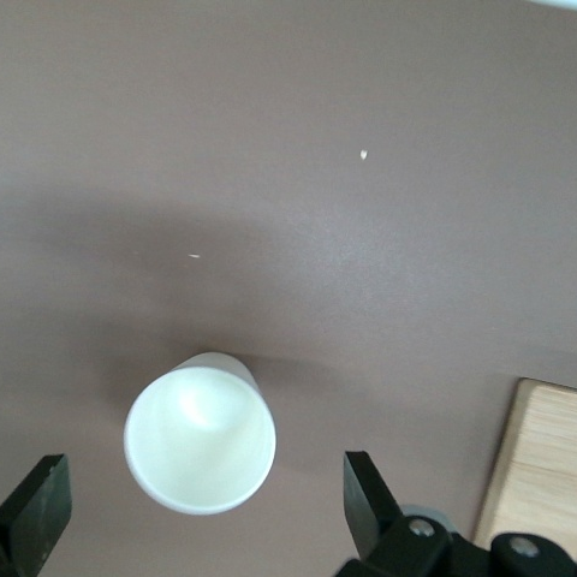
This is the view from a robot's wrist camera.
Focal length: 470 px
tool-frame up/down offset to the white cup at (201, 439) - Down: 0.053 m.
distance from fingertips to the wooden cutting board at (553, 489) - 0.258 m.
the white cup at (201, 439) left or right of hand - Left.
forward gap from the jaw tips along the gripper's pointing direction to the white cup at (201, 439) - 0.133 m.
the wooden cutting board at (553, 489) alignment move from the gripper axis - Right: 0.213 m, down: 0.082 m.
